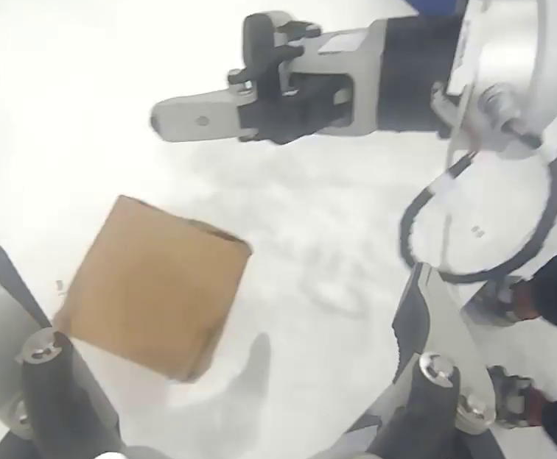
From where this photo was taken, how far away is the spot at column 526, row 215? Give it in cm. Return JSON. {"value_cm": 38.1}
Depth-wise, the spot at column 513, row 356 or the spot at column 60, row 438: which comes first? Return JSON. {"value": "spot at column 60, row 438"}
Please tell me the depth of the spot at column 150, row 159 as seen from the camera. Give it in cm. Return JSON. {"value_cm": 30.1}
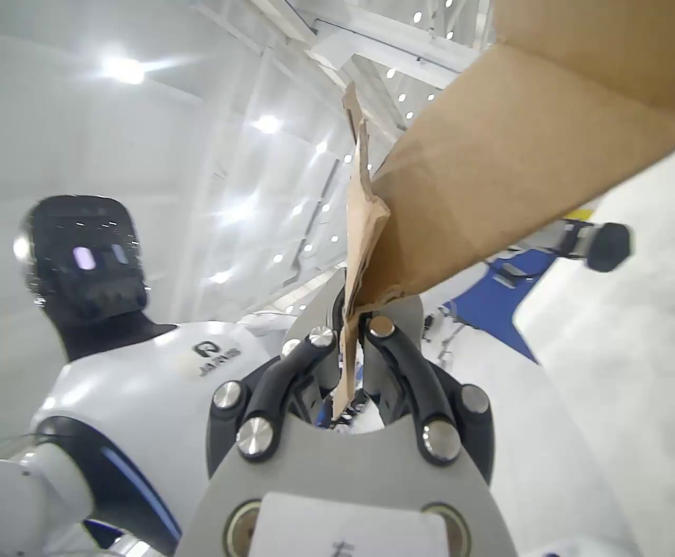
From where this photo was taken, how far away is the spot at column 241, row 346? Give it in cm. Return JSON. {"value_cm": 39.4}
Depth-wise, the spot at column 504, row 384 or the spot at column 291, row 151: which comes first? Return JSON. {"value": "spot at column 504, row 384"}
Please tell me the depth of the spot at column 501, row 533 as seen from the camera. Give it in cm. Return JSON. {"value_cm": 4.3}
